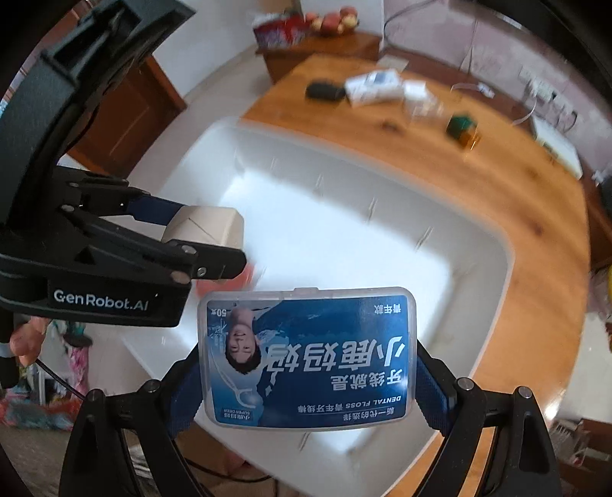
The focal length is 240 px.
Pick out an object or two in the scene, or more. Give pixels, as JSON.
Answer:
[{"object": "clear dental floss box", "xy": [306, 357]}]

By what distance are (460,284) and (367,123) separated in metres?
0.238

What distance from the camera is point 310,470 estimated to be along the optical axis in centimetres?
14.0

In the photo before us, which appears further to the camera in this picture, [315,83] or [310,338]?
[315,83]

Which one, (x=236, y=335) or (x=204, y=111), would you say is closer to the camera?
(x=236, y=335)

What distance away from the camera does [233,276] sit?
12.7cm

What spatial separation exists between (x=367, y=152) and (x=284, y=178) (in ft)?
0.352

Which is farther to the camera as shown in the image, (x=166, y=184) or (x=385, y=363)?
(x=166, y=184)

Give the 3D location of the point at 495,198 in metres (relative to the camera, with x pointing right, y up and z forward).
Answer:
(0.234, 0.091, 0.221)

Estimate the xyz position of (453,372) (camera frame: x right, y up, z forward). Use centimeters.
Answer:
(10.7, -7.7, 14.1)

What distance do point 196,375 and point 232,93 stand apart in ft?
6.309

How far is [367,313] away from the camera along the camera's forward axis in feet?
0.275

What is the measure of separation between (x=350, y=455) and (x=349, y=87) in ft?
1.527

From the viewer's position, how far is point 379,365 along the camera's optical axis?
81 millimetres

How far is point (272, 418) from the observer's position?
7.7 cm

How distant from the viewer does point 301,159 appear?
0.201 metres

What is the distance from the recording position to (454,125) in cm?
23.2

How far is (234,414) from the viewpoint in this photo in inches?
3.05
